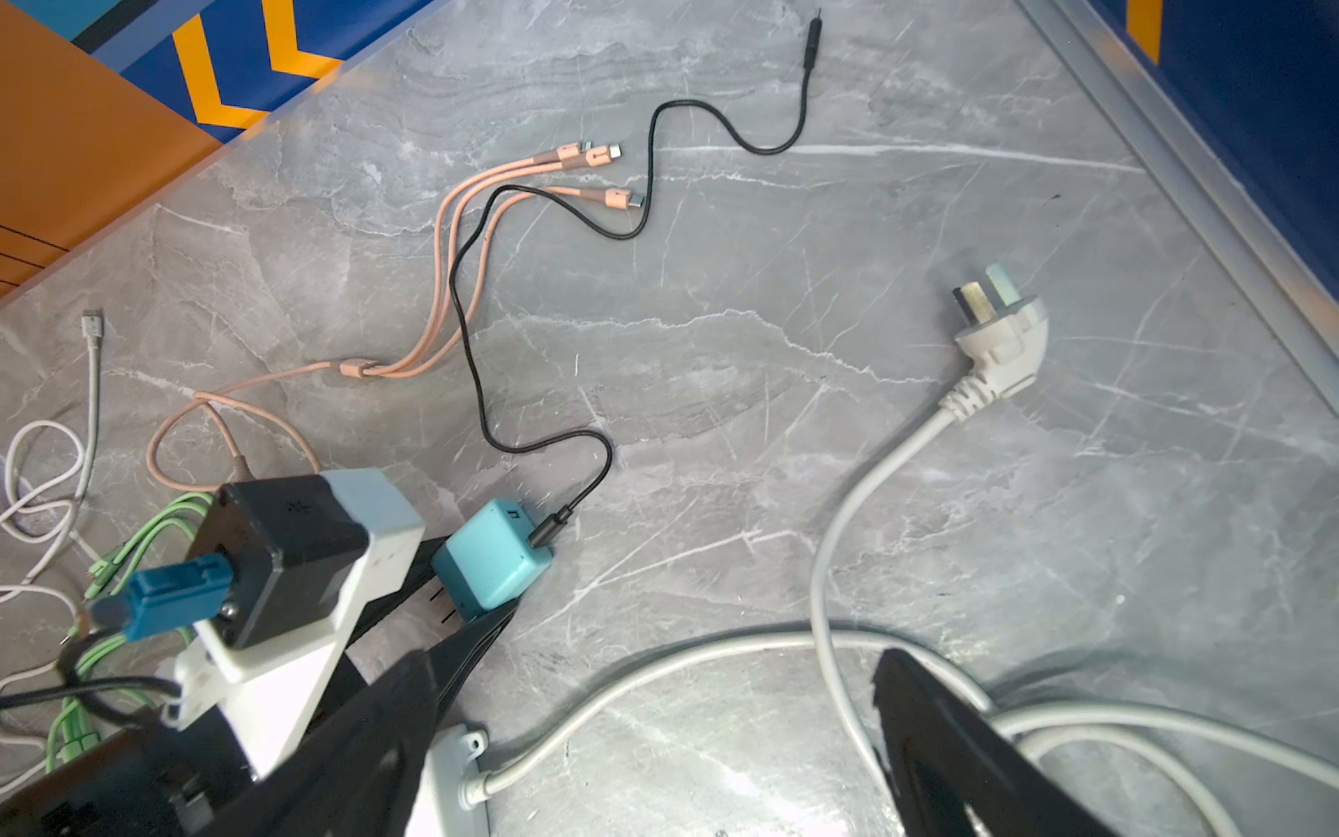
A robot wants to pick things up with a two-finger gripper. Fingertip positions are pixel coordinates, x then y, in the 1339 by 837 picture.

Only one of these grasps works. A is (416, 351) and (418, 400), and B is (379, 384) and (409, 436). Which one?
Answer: A

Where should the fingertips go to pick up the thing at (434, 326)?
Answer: [[411, 342], [447, 402]]

